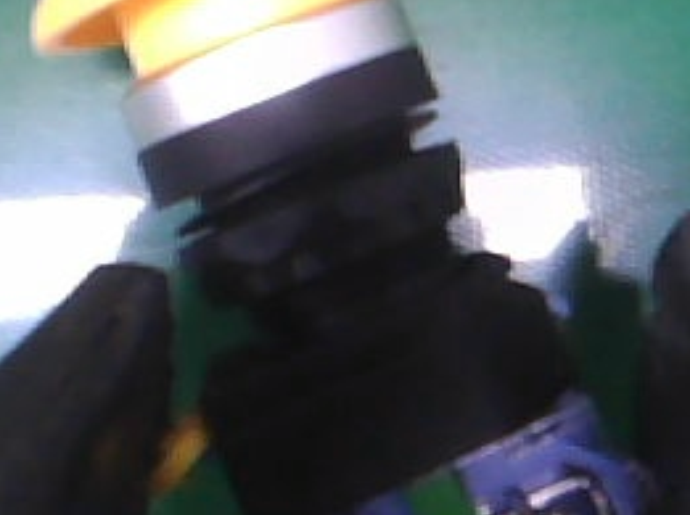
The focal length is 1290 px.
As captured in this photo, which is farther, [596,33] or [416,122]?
[596,33]

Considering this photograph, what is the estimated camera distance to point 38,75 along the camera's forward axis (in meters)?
0.142

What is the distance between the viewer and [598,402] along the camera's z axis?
14.2 centimetres

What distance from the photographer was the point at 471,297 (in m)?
0.112

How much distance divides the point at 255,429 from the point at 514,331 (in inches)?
0.94

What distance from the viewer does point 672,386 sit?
0.112 metres

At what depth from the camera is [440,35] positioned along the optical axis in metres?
0.142

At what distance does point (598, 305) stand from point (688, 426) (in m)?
0.036

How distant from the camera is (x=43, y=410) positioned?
0.094 meters

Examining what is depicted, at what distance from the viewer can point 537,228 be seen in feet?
0.468

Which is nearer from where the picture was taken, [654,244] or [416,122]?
[416,122]

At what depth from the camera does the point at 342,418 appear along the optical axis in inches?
4.43

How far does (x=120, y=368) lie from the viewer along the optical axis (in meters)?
0.105

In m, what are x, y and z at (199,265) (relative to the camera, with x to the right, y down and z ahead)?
(-0.013, 0.001, 0.119)

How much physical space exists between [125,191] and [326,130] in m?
0.038

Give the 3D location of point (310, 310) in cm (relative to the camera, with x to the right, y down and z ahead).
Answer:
(-0.3, 0.4, 11.4)

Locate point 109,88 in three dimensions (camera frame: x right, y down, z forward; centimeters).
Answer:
(-2.6, -1.8, 14.2)

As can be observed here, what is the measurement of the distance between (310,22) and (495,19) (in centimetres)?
3.7

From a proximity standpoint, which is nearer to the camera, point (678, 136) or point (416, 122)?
point (416, 122)
